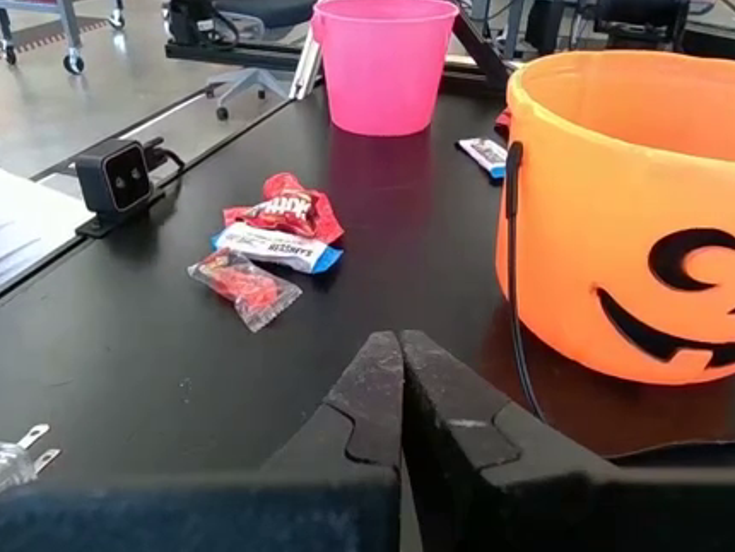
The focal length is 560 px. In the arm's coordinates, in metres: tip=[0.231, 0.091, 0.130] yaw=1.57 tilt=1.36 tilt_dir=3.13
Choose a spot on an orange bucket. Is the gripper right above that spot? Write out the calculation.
Orange bucket: pixel (705, 188)
Going straight down, the gripper lands: below the image
Gap right in the image ≈ 0.128 m
Gap up in the image ≈ 0.108 m
Image right, in the arm's axes = (cos(yaw), sin(yaw)) = (cos(1.57), sin(1.57)) = (0.001, 1.000)
Image up, in the arm's axes = (-sin(yaw), cos(yaw)) = (-1.000, 0.001)
Move = gap right × image right + gap up × image up = 0.128 × (0.001, 1.000) + 0.108 × (-1.000, 0.001) = (-0.108, 0.128) m
New position = tip + move = (0.231, 0.091) + (-0.108, 0.128) = (0.123, 0.219) m
Distance to move = √((-0.108)² + 0.128²) = 0.167 m
Lined up (within 0.02 m)? 0.167 ≥ 0.02, so no
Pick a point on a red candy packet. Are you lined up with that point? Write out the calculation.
Red candy packet: pixel (294, 212)
Going straight down, the gripper lands: below the image
Gap right in the image ≈ -0.039 m
Gap up in the image ≈ 0.274 m
Image right, in the arm's axes = (cos(yaw), sin(yaw)) = (cos(1.57), sin(1.57)) = (0.001, 1.000)
Image up, in the arm's axes = (-sin(yaw), cos(yaw)) = (-1.000, 0.001)
Move = gap right × image right + gap up × image up = -0.039 × (0.001, 1.000) + 0.274 × (-1.000, 0.001) = (-0.274, -0.039) m
New position = tip + move = (0.231, 0.091) + (-0.274, -0.039) = (-0.043, 0.052) m
Distance to move = √((-0.274)² + (-0.039)²) = 0.277 m
Lined up (within 0.02 m)? 0.277 ≥ 0.02, so no
